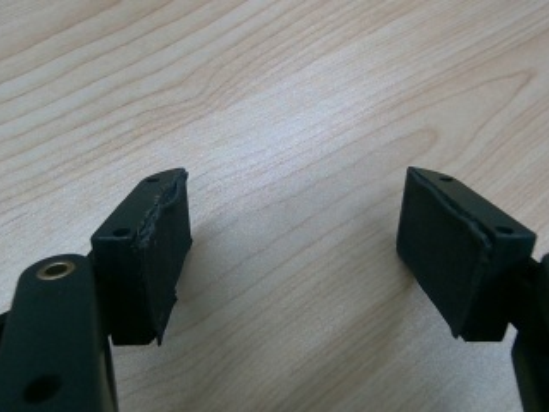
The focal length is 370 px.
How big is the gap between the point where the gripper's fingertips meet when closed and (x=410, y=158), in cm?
4.0

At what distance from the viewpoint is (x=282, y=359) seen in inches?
3.71

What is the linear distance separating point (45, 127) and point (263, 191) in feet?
0.253

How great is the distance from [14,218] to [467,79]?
15.9 centimetres

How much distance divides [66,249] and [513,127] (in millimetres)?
148

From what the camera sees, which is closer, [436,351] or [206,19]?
[436,351]

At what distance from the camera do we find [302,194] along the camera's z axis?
115 millimetres

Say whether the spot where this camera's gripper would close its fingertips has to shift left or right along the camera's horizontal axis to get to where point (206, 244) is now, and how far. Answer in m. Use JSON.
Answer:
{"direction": "left", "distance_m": 0.028}

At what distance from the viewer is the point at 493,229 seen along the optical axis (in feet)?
0.218

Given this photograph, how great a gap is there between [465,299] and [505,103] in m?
0.092

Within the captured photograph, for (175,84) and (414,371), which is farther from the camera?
(175,84)

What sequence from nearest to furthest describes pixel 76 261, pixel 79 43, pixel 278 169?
1. pixel 76 261
2. pixel 278 169
3. pixel 79 43

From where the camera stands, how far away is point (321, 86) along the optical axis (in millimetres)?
133

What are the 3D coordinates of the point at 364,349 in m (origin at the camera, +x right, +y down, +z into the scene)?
(0.023, 0.037, 0.096)

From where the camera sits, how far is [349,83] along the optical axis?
134 mm

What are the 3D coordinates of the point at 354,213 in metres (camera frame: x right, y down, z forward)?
(0.024, 0.002, 0.112)

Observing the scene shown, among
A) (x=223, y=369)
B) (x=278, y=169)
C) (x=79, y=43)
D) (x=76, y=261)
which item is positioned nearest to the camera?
(x=76, y=261)

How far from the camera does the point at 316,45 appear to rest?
14.3cm

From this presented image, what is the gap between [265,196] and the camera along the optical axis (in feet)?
0.374

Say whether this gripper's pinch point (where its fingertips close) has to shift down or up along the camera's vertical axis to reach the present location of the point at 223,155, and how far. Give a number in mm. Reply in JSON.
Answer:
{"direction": "up", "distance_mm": 18}

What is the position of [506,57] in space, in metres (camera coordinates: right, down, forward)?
(0.088, -0.057, 0.141)

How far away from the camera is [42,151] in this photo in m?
0.119

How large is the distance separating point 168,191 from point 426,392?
7.9cm

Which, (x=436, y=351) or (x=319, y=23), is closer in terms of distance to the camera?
(x=436, y=351)

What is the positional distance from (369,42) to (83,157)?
0.368 feet

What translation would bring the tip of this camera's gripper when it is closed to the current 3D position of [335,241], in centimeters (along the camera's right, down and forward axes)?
(0.9, 0.8, -0.3)

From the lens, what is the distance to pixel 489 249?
6.7 centimetres
